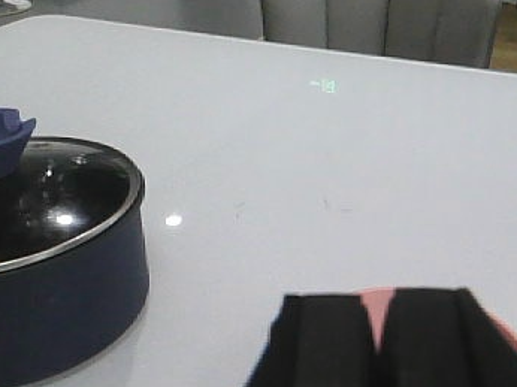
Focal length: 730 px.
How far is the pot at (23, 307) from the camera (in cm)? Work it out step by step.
Real size ≈ 16.2 cm
Edges: (17, 118), (17, 386)
Size in pixels = 386 - 118 = 268 px
Depth = focal length · real size / size in pixels = 730 · 16.2 / 268 = 44.1 cm
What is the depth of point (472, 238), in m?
0.59
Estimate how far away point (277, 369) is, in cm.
9.5
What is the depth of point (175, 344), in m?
0.48
